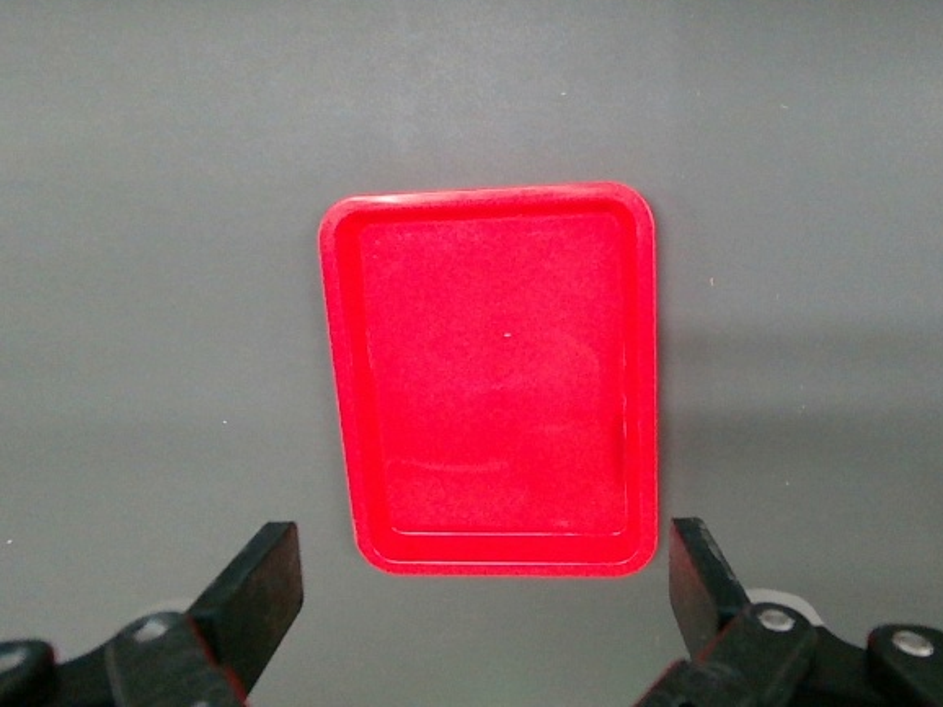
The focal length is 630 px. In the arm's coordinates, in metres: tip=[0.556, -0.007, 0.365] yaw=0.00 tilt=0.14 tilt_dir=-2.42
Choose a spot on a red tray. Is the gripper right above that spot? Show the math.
Red tray: at (491, 198)
Going straight down, the gripper lands at: (561, 316)
Gap right in the picture ≈ -0.052 m
Gap up in the picture ≈ 0.097 m
Picture right, in the arm's axes = (cos(yaw), sin(yaw)) = (cos(0.00), sin(0.00)) = (1.000, 0.000)
Picture up, in the arm's axes = (-sin(yaw), cos(yaw)) = (0.000, 1.000)
Move = gap right · picture right + gap up · picture up = -0.052 · (1.000, 0.000) + 0.097 · (0.000, 1.000) = (-0.052, 0.097) m
Goal = tip + move = (0.556, -0.007) + (-0.052, 0.097) = (0.504, 0.090) m
Distance to move = √((-0.052)² + 0.097²) = 0.110 m
Lined up (within 0.02 m)? 0.110 ≥ 0.02, so no
